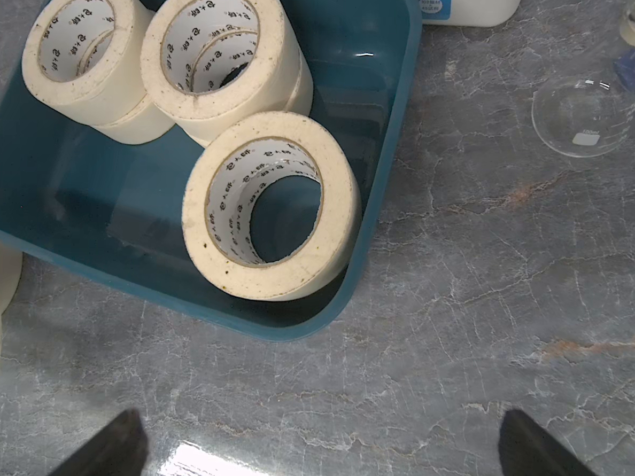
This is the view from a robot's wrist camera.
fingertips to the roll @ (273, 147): 185 millimeters.
